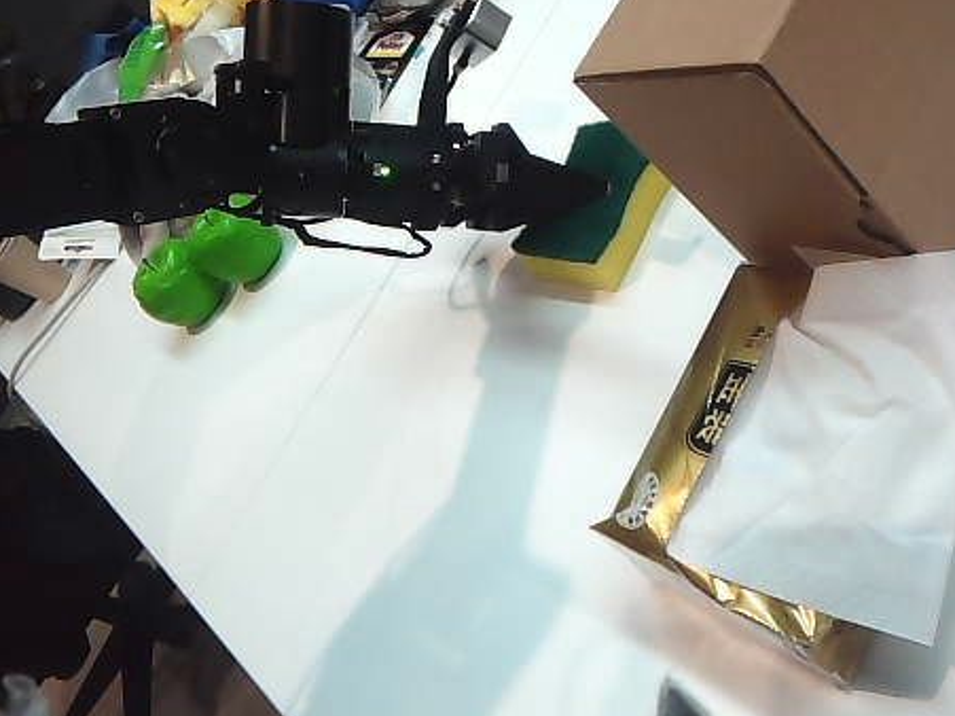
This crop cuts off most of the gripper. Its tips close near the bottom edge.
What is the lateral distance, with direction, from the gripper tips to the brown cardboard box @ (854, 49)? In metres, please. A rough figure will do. Should be 0.13 m to the right.
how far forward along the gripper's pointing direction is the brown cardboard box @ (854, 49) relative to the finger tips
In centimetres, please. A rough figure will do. 24 cm.
